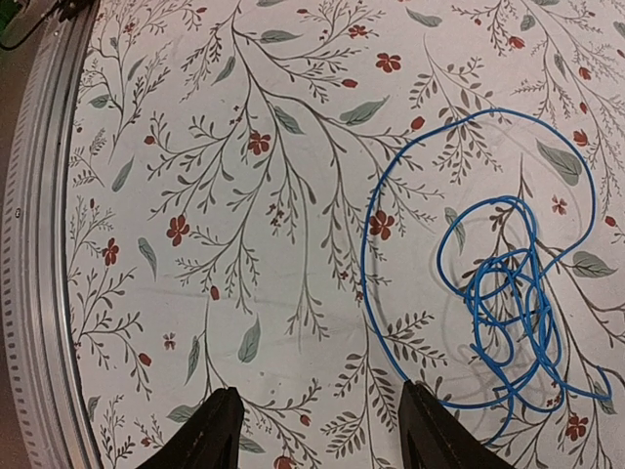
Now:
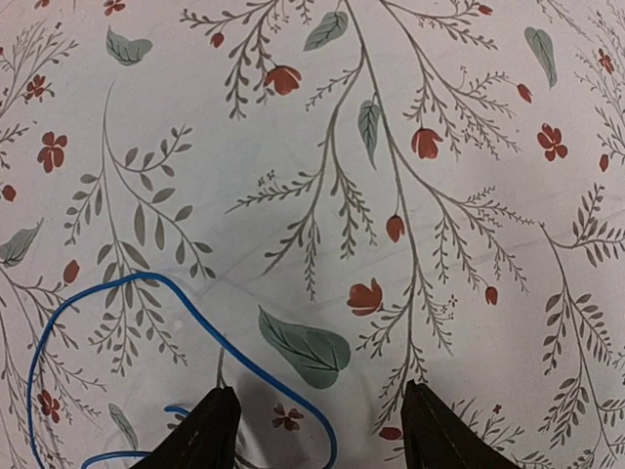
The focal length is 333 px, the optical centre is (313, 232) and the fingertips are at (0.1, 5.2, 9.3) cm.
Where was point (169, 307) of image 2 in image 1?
[489, 138]
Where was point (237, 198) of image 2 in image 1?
[514, 89]
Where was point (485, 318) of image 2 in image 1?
out of view
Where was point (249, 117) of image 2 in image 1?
[508, 56]
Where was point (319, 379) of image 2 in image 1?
[570, 180]
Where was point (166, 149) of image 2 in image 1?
[470, 65]
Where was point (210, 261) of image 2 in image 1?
[508, 116]
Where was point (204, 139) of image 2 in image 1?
[489, 63]
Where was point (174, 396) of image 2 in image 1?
[492, 194]
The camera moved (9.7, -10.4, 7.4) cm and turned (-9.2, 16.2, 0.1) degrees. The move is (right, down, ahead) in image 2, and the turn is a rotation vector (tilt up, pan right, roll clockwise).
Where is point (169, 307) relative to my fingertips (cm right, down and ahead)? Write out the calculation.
Same point in image 1: (489, 138)
Lens distortion: too large to triangulate
Depth by eye ≈ 10.0 cm
Right of the camera ≈ -4.7 cm
Down from the camera ≈ 2.5 cm
Offset = (right, down, depth) − fingertips = (-4.7, 2.5, 10.0) − (0.1, 5.2, 9.3) = (-4.8, -2.7, 0.7) cm
Between the fingers? no
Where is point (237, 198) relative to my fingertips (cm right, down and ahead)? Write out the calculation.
Same point in image 1: (514, 89)
Lens distortion: too large to triangulate
Depth by eye ≈ 10.3 cm
Right of the camera = (x − centre x) × depth / focal length = (237 − 313) × 10.3 / 333 = -2.4 cm
Down from the camera = (y − centre y) × depth / focal length = (198 − 232) × 10.3 / 333 = -1.1 cm
Offset = (right, down, depth) − fingertips = (-2.4, -1.1, 10.3) − (0.1, 5.2, 9.3) = (-2.5, -6.3, 1.0) cm
Between the fingers? no
